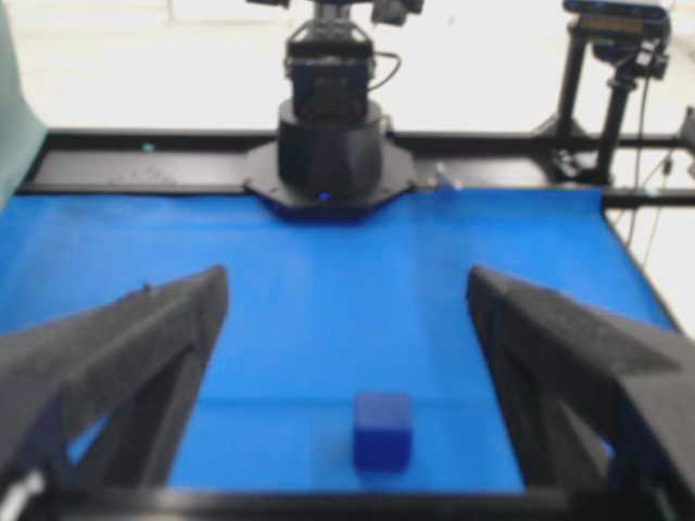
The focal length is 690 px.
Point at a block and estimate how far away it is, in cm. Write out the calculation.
Pixel: (383, 429)
Edges: (380, 472), (384, 393)
Span in the image = √((384 − 380)² + (472 − 393)²) = 79 px
True span ≈ 5.4 cm
Depth = focal length × true span / span in the image = 690 × 5.4 / 79 = 47.2 cm
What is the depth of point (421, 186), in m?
0.808
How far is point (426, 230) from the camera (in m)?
0.752
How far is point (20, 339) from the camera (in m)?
0.108
